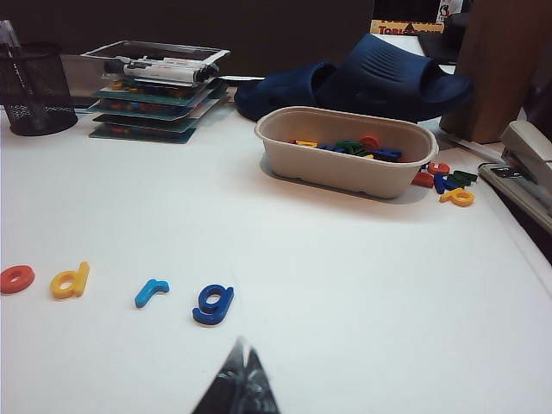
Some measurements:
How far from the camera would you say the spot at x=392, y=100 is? Roughly 0.465m.
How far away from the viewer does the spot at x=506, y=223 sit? Roughly 0.376m.
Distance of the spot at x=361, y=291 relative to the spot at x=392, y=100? Roughly 0.263m.
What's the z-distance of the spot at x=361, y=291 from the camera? Roughly 0.297m.
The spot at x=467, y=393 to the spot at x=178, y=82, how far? Roughly 0.464m.
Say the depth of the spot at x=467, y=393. Roughly 0.232m.
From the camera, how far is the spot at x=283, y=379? Roughly 0.236m.
